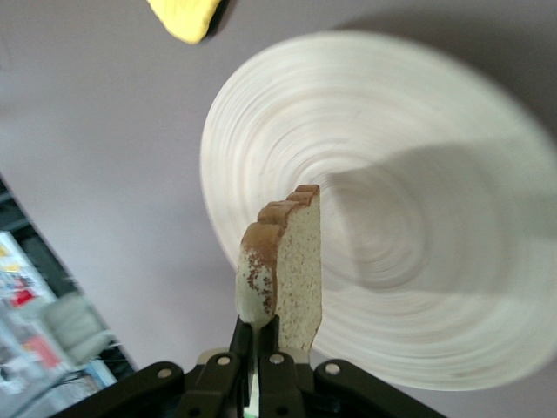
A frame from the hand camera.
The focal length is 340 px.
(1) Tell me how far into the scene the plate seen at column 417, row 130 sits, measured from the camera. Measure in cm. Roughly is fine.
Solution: About 20 centimetres from the camera.
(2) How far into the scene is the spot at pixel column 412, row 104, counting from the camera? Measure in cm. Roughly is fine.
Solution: It's 19 centimetres away.
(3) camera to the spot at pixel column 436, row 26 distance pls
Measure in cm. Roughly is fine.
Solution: Somewhere near 20 centimetres.
